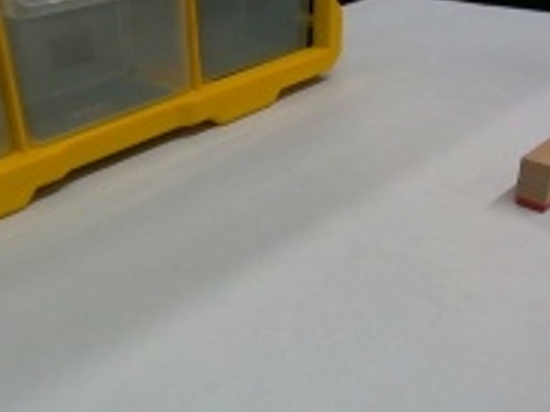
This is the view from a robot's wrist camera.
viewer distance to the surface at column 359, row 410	20.8 cm.
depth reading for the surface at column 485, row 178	34.6 cm.
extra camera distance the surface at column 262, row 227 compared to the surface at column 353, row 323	6.1 cm.
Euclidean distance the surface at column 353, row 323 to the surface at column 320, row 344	1.7 cm.
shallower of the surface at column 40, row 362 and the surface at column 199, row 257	The surface at column 40, row 362.
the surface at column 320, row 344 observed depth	23.6 cm.
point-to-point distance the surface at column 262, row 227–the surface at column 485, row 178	12.3 cm.
